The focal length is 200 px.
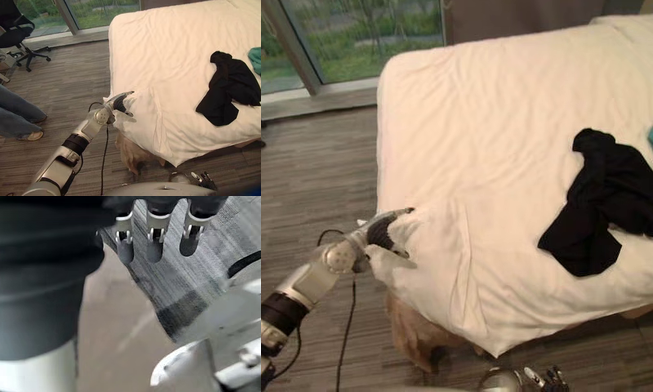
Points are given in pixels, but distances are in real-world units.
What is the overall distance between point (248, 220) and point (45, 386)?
2.112 feet

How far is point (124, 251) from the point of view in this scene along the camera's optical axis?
17.6 centimetres

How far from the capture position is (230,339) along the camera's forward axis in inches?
5.13

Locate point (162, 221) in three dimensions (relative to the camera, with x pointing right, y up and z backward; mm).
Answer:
(24, 56, -154)

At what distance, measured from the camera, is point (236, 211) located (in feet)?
1.88

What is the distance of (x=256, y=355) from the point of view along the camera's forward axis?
111mm

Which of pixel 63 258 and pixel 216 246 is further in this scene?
pixel 216 246

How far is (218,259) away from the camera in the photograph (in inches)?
23.55

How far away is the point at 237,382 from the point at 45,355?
99mm

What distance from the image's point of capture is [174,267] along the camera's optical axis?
656 millimetres

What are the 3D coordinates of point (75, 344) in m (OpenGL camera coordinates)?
(-0.020, -0.018, -0.075)

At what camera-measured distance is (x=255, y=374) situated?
0.356ft

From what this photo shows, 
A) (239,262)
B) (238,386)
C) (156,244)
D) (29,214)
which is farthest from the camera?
(239,262)

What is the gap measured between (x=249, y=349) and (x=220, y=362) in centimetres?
1.7

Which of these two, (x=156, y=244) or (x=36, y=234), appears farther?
(x=156, y=244)

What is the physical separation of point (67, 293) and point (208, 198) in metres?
0.07

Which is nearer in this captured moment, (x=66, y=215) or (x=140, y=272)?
(x=66, y=215)

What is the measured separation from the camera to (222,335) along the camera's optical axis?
14.2 centimetres

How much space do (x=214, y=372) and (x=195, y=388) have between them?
0.01 meters

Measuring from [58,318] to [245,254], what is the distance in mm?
619

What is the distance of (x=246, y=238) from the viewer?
564 mm

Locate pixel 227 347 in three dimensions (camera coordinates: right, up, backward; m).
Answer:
(0.059, -0.032, -0.125)

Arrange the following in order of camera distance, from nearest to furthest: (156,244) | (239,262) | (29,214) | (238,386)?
1. (29,214)
2. (238,386)
3. (156,244)
4. (239,262)
